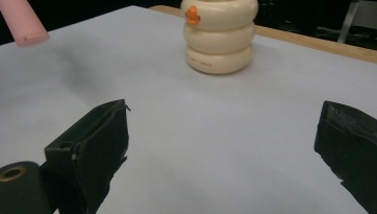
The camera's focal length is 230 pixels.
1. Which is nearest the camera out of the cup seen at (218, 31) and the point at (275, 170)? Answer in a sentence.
That's the point at (275, 170).
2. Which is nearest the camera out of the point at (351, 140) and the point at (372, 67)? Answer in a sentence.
That's the point at (351, 140).
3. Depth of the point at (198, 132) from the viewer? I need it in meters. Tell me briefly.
0.240 metres from the camera.
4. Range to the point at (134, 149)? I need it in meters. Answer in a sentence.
It's 0.229 metres away.
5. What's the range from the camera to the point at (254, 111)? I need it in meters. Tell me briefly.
0.258 metres.
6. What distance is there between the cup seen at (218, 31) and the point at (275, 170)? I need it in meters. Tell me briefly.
Somewhere around 0.176 metres.
